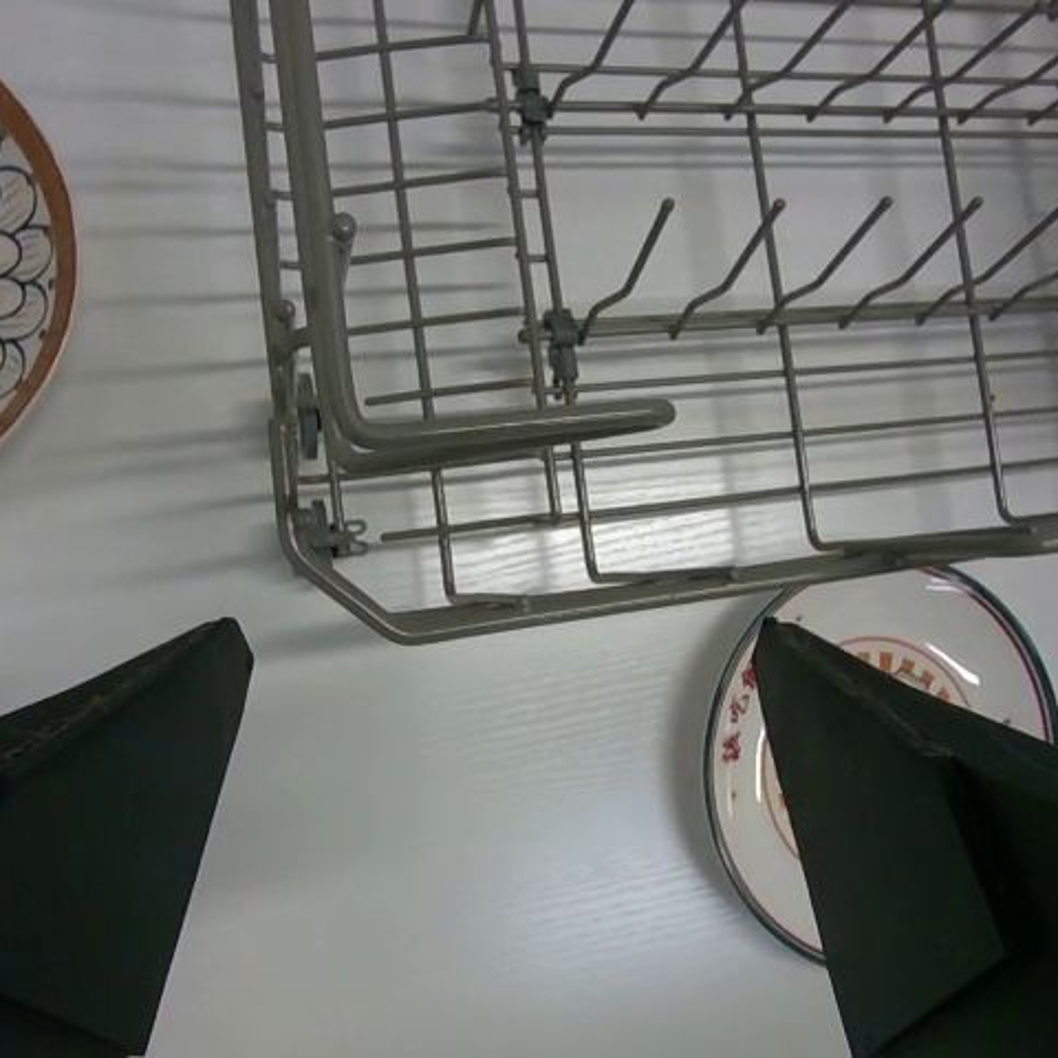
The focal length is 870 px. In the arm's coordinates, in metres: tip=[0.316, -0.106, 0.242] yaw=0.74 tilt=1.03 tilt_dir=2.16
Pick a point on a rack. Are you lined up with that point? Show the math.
Rack: pixel (505, 472)
Going straight down, the gripper lands at: (380, 647)
Offset right in the image ≈ 0.055 m
Offset up in the image ≈ 0.080 m
Image right, in the arm's axes = (cos(yaw), sin(yaw)) = (cos(0.74), sin(0.74)) = (0.738, 0.674)
Image up, in the arm's axes = (-sin(yaw), cos(yaw)) = (-0.674, 0.738)
Move = offset right × image right + offset up × image up = 0.055 × (0.738, 0.674) + 0.080 × (-0.674, 0.738) = (-0.013, 0.096) m
Target = tip + move = (0.316, -0.106) + (-0.013, 0.096) = (0.303, -0.010) m
Distance to move = √((-0.013)² + 0.096²) = 0.097 m
Lined up (within 0.02 m)? 0.097 ≥ 0.02, so no
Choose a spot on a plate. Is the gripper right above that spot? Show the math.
Plate: pixel (926, 627)
Going straight down, the gripper lands at: (380, 647)
Offset right in the image ≈ 0.276 m
Offset up in the image ≈ 0.009 m
Image right, in the arm's axes = (cos(yaw), sin(yaw)) = (cos(0.74), sin(0.74)) = (0.738, 0.674)
Image up, in the arm's axes = (-sin(yaw), cos(yaw)) = (-0.674, 0.738)
Move = offset right × image right + offset up × image up = 0.276 × (0.738, 0.674) + 0.009 × (-0.674, 0.738) = (0.198, 0.193) m
Target = tip + move = (0.316, -0.106) + (0.198, 0.193) = (0.514, 0.087) m
Distance to move = √(0.198² + 0.193²) = 0.277 m
Lined up (within 0.02 m)? 0.277 ≥ 0.02, so no
